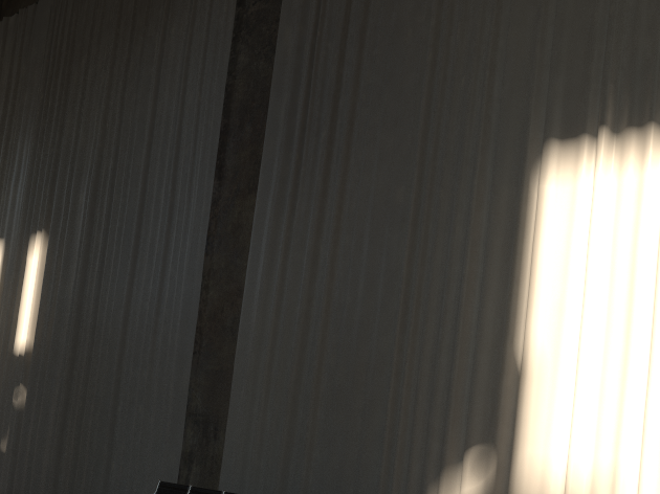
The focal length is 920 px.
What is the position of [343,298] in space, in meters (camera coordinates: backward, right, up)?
(-10.15, 0.14, -0.57)

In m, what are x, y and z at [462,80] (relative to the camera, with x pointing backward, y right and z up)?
(-9.69, 1.36, 1.68)

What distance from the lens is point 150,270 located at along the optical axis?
1297 cm

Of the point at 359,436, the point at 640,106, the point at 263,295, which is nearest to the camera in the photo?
the point at 640,106

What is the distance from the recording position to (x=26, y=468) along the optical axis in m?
14.1

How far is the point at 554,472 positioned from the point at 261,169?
222 inches

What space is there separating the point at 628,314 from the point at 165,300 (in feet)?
22.3

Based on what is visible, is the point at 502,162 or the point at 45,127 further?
the point at 45,127

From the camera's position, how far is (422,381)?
9021 millimetres

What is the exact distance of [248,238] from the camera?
1183cm

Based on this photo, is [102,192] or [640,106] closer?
[640,106]

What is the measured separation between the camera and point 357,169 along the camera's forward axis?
10.5 meters

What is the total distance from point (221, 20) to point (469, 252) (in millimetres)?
5824

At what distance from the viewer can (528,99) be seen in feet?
29.4

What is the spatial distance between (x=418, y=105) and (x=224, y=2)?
4242mm

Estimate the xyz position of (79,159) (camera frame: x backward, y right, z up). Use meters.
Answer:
(-15.00, -3.90, 1.32)

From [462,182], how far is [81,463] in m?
7.22

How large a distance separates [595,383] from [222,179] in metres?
6.36

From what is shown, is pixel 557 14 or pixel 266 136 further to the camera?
pixel 266 136

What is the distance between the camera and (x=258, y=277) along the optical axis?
1125 cm

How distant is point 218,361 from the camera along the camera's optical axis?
11.7 m

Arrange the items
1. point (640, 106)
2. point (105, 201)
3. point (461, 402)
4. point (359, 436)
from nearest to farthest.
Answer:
point (640, 106) → point (461, 402) → point (359, 436) → point (105, 201)

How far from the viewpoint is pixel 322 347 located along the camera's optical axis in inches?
399
